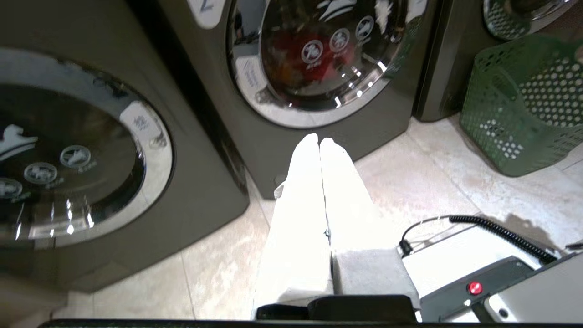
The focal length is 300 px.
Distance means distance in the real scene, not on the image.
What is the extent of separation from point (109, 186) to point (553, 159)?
50.71 inches

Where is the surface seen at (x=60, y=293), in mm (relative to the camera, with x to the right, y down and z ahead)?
(-810, 443, 1050)

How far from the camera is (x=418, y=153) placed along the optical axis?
116.0 centimetres

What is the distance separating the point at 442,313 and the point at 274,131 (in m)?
0.60

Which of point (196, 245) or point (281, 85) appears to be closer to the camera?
point (281, 85)

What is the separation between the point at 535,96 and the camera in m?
1.07

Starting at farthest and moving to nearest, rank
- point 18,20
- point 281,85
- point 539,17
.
point 539,17 → point 281,85 → point 18,20

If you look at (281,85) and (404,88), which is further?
(404,88)

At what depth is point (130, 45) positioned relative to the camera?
0.55 metres

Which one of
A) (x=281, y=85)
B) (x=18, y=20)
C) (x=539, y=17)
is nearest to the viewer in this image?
(x=18, y=20)

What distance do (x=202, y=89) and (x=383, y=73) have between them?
52.5 cm

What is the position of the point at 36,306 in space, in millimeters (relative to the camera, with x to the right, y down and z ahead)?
(-855, 468, 1005)

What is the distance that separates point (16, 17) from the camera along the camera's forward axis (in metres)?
0.44

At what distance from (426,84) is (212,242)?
967mm

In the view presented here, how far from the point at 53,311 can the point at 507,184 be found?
165.7 centimetres

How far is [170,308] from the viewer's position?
1.00 meters

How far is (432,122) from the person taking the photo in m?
1.23

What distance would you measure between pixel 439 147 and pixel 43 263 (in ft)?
4.45

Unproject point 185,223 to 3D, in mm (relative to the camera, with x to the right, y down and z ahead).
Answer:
(-352, 187, 998)

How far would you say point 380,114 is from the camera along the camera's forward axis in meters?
1.04

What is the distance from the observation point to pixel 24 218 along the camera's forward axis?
2.312 ft

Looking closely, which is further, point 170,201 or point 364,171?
point 364,171

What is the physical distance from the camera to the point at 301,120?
868mm
